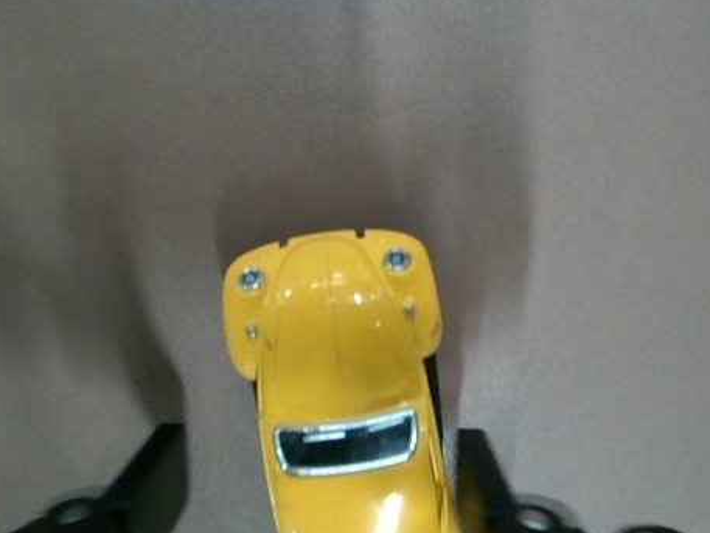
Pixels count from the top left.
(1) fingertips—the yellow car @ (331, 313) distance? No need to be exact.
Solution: Around 6 cm to the yellow car @ (331, 313).
